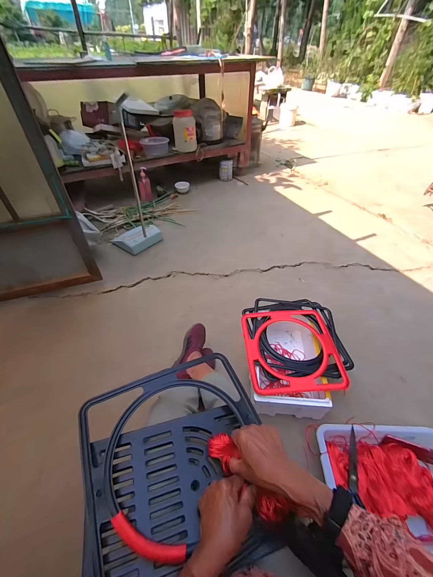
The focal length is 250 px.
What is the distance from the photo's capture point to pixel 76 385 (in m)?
1.059

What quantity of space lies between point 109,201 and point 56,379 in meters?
1.491

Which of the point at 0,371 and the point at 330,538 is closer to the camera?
the point at 330,538

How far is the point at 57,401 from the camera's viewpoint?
1014mm

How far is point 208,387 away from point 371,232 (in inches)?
75.17

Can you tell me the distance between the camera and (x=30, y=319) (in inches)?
48.31

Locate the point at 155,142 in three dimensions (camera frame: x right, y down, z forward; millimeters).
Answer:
(-545, -1311, 2201)

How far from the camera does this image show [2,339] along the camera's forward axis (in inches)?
45.31

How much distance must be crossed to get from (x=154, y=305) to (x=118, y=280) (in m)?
0.304

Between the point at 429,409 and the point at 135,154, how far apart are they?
2.461 m

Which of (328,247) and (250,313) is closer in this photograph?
(250,313)

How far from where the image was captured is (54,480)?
32.83 inches

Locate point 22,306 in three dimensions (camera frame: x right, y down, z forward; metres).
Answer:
(-1.002, 0.095, 1.266)

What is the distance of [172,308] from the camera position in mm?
1313

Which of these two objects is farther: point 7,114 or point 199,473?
point 7,114

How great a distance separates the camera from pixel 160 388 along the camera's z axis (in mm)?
537

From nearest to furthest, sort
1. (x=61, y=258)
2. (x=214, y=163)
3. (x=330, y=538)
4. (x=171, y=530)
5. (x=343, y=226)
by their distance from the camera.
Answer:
(x=330, y=538) < (x=171, y=530) < (x=61, y=258) < (x=343, y=226) < (x=214, y=163)

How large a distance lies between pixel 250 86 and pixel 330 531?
8.859ft

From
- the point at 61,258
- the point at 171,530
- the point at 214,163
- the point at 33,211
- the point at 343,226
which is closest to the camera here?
the point at 171,530

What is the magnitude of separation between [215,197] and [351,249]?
1243 mm

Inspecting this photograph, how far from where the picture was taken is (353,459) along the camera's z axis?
2.470ft

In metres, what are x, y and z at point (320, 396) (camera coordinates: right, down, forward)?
(0.361, 0.372, 0.850)

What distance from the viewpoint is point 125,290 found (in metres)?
1.393
